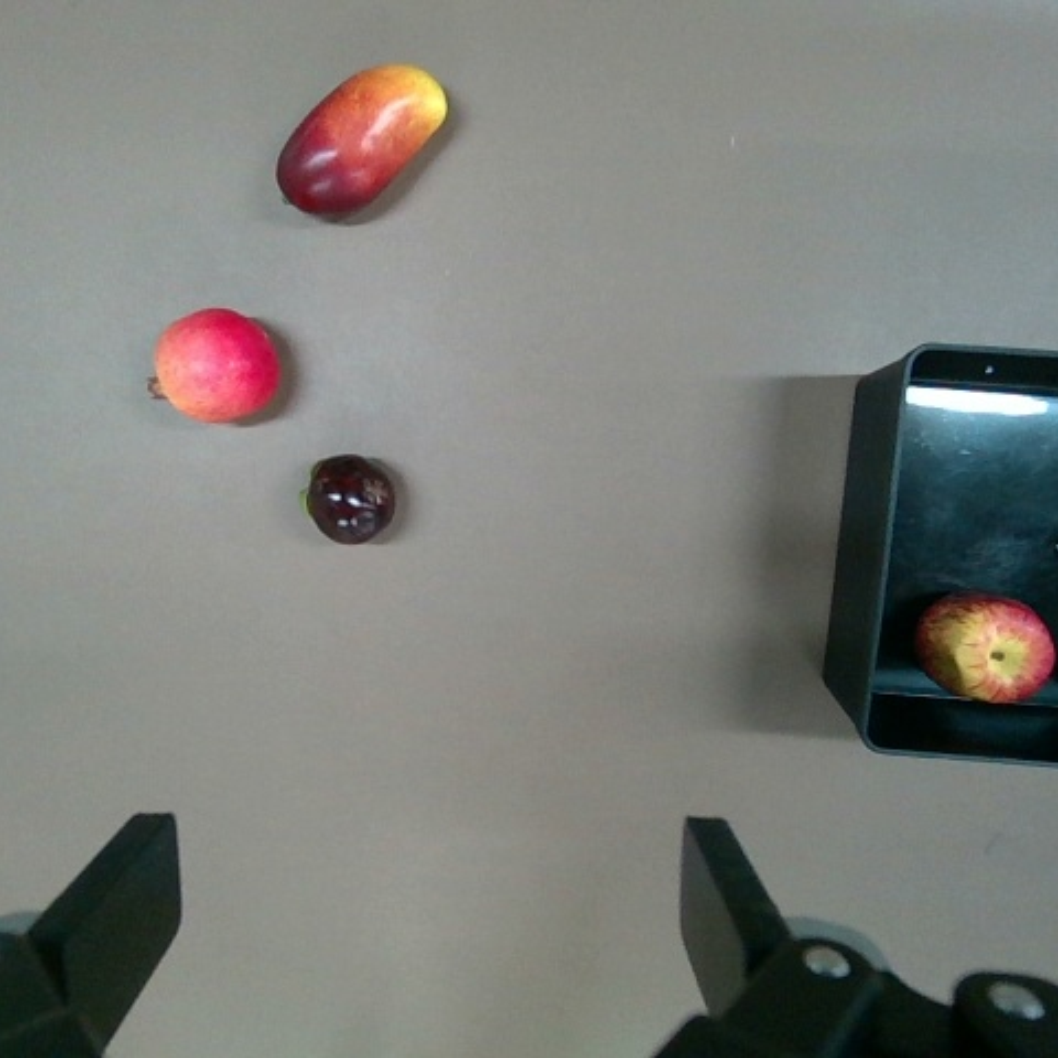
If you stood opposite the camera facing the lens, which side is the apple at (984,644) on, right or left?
Left
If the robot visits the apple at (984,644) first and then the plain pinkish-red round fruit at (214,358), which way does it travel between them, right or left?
Left
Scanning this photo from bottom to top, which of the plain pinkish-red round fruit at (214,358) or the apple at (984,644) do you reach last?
The plain pinkish-red round fruit
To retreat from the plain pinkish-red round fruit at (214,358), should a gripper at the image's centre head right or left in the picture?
Right
